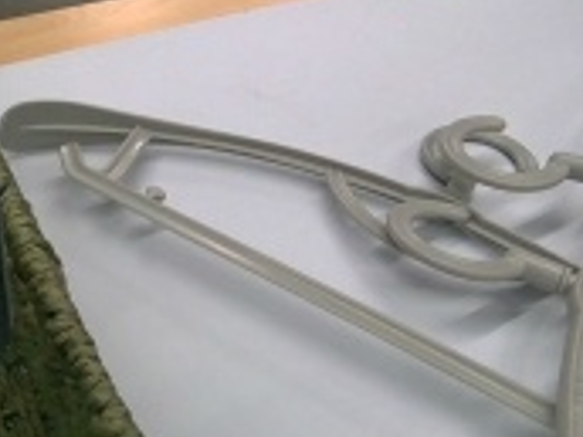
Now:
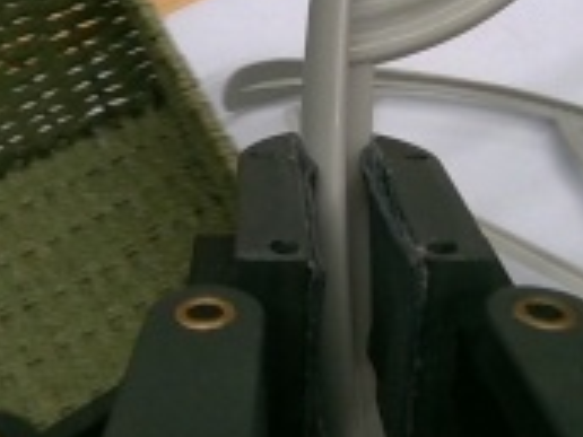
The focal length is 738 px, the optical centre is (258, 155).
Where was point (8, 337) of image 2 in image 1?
out of view
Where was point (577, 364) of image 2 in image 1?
on the gripper
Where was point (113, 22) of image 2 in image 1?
out of view
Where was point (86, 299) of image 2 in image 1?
out of view
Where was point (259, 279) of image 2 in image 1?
on the gripper
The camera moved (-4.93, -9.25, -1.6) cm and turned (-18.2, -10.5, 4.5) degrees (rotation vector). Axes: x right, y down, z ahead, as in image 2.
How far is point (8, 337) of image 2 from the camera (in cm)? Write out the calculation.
Same point in image 1: out of view, so can't triangulate
Estimated depth ≈ 33.4 cm
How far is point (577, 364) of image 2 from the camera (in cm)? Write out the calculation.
Same point in image 1: it moves with the camera, so can't triangulate
Estimated depth ≈ 6.5 cm
